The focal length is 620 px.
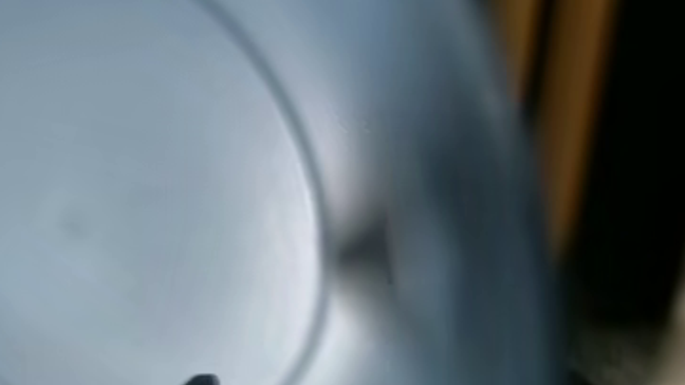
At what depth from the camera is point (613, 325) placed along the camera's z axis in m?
0.099

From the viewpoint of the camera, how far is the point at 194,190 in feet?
0.398

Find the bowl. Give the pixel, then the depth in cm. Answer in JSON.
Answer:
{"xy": [103, 184], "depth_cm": 12.9}

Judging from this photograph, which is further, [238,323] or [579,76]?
[238,323]

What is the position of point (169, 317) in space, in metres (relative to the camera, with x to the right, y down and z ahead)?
(-0.037, 0.027, 0.134)

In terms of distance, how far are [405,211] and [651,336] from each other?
0.149ft

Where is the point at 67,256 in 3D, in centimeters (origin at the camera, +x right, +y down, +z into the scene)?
(-6.0, 1.4, 13.9)

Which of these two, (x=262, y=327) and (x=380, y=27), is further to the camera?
(x=262, y=327)

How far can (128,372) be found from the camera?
144 millimetres

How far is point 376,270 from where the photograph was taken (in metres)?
0.112

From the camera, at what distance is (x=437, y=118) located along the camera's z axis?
0.323ft

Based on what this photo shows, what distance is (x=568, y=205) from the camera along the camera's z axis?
0.095m

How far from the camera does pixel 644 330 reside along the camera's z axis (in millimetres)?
97

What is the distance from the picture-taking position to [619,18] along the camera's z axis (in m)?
0.084

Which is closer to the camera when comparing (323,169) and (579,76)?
(579,76)

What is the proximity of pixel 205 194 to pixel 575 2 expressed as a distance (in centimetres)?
7.4

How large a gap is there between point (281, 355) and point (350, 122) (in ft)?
0.171

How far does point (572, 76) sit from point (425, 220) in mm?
33
